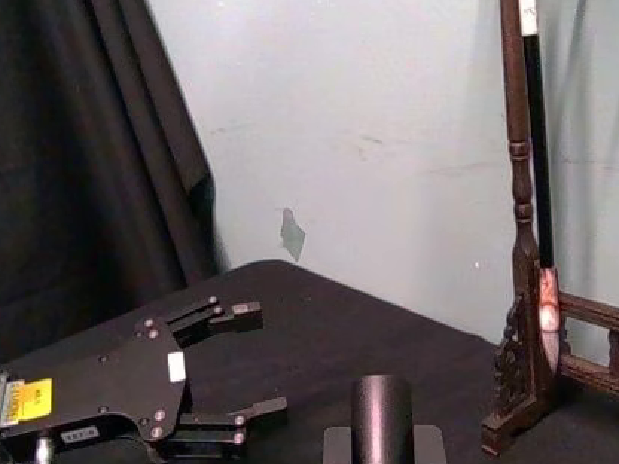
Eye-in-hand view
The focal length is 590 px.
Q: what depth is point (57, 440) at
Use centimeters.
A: 32 cm, roughly.
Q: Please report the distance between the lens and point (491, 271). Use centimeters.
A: Roughly 50 cm.
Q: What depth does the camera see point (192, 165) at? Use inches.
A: The depth is 37 in.
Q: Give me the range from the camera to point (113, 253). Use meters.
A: Close to 0.96 m.
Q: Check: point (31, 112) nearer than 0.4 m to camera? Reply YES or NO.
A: NO
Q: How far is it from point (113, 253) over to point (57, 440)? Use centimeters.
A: Around 67 cm.
